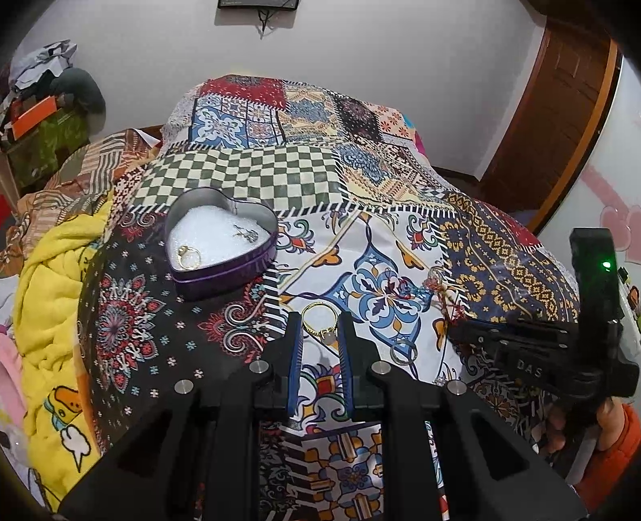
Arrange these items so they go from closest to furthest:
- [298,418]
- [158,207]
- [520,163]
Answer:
[298,418] < [158,207] < [520,163]

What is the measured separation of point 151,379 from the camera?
0.410ft

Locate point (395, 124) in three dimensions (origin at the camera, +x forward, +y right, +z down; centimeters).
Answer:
(69.6, 24.5, -44.4)

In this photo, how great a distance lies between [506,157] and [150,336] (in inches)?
93.32

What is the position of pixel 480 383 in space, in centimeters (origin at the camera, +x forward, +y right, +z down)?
(16.9, 14.4, 11.2)

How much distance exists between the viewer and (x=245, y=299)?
185 millimetres

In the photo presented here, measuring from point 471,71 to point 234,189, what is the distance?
196.8 cm

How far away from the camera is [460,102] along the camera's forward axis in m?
1.357

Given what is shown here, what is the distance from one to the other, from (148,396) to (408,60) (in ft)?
5.824

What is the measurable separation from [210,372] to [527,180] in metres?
2.179

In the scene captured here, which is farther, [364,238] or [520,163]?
[520,163]

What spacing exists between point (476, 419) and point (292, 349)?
70mm

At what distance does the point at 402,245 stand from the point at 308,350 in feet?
0.505

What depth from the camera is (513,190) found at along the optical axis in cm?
150.5

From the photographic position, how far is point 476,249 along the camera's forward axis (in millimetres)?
288

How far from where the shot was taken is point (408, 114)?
4.664 ft

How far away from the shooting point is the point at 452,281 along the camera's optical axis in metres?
0.259

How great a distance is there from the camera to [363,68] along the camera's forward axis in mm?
1124

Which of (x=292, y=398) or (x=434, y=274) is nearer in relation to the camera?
(x=292, y=398)

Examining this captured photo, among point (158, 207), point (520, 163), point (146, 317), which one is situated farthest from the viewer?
point (520, 163)

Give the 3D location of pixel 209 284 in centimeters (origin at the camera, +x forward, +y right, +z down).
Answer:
(16.8, -8.1, 1.8)

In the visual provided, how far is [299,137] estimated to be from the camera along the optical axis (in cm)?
50.2
